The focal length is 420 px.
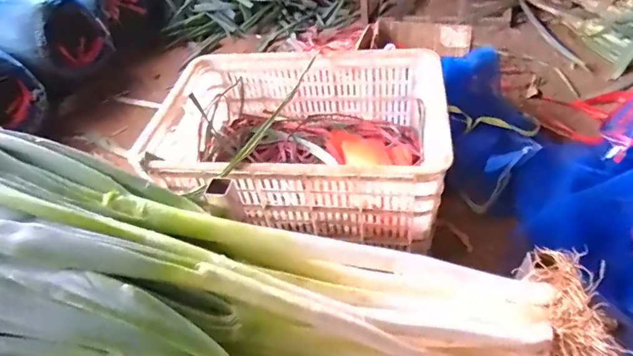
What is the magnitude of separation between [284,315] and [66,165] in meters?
0.30

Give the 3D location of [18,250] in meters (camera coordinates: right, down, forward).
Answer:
(-0.230, 0.056, 0.322)

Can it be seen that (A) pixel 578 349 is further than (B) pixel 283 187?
No

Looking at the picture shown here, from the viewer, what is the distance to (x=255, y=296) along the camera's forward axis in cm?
35.3

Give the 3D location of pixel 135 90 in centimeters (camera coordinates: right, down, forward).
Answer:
(-59.8, -28.9, 137.7)

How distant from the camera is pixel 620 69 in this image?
3.945 ft

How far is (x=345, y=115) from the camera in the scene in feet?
3.09

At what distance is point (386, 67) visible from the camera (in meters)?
0.84

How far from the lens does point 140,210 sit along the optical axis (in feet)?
1.43

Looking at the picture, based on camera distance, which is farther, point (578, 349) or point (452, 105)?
point (452, 105)

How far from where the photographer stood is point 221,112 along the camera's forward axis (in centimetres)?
94.5

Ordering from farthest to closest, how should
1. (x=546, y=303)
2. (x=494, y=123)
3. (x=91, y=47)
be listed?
1. (x=91, y=47)
2. (x=494, y=123)
3. (x=546, y=303)

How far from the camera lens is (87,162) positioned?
0.47m

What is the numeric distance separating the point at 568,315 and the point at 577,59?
1.15 m

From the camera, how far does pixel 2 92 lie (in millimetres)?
1081

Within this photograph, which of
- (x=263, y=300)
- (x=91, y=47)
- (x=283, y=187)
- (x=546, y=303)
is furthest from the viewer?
(x=91, y=47)

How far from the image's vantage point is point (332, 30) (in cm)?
151.8

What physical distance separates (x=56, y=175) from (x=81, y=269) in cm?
18.5

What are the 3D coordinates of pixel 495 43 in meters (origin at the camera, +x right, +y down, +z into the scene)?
(0.596, -0.448, 1.391)

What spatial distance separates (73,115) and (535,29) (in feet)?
4.94

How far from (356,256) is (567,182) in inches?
24.63

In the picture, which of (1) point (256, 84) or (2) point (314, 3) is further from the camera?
(2) point (314, 3)

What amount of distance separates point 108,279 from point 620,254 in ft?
2.78
